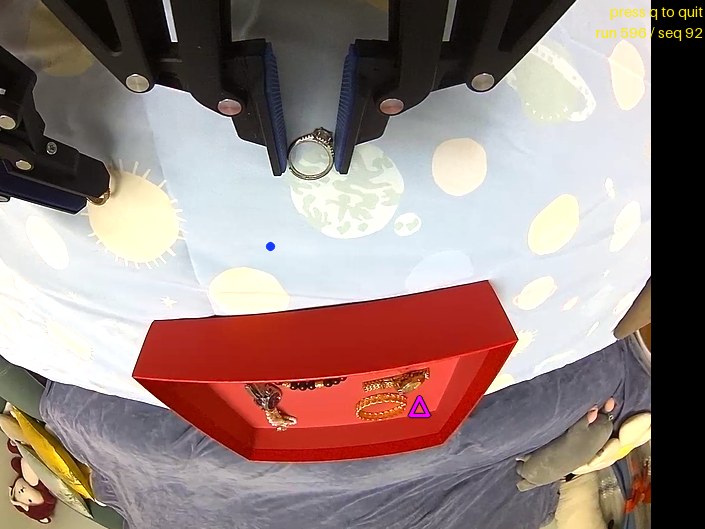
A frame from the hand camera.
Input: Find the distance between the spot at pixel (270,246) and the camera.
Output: Estimated at 15.5 cm.
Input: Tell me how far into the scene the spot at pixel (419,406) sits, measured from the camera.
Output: About 31.5 cm.
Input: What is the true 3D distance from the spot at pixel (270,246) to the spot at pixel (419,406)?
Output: It's about 27.7 cm.
